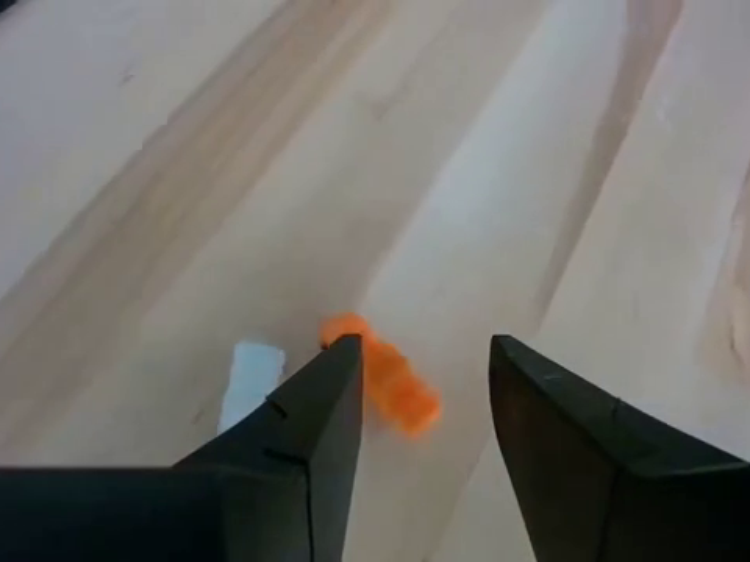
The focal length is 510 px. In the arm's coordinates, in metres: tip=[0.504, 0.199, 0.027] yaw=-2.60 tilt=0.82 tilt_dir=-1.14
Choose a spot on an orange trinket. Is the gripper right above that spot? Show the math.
Orange trinket: pixel (391, 380)
Going straight down, the gripper lands at: (421, 388)
Gap right in the picture ≈ -0.008 m
Gap up in the picture ≈ 0.001 m
Picture right, in the arm's axes = (cos(yaw), sin(yaw)) = (cos(-2.60), sin(-2.60)) = (-0.857, -0.516)
Picture up, in the arm's axes = (-sin(yaw), cos(yaw)) = (0.516, -0.857)
Move = gap right * picture right + gap up * picture up = -0.008 * (-0.857, -0.516) + 0.001 * (0.516, -0.857) = (0.007, 0.003) m
Target = tip + move = (0.504, 0.199) + (0.007, 0.003) = (0.511, 0.202) m
Distance to move = sqrt(0.007^2 + 0.003^2) = 0.008 m
Lined up (within 0.02 m)? 0.008 < 0.02, so yes
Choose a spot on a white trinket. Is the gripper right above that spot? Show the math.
White trinket: pixel (252, 383)
Going straight down, the gripper lands at: (421, 388)
Gap right in the picture ≈ -0.039 m
Gap up in the picture ≈ -0.003 m
Picture right, in the arm's axes = (cos(yaw), sin(yaw)) = (cos(-2.60), sin(-2.60)) = (-0.857, -0.516)
Picture up, in the arm's axes = (-sin(yaw), cos(yaw)) = (0.516, -0.857)
Move = gap right * picture right + gap up * picture up = -0.039 * (-0.857, -0.516) + (-0.003) * (0.516, -0.857) = (0.032, 0.023) m
Target = tip + move = (0.504, 0.199) + (0.032, 0.023) = (0.536, 0.222) m
Distance to move = sqrt(0.032^2 + 0.023^2) = 0.039 m
Lined up (within 0.02 m)? 0.039 >= 0.02, so no
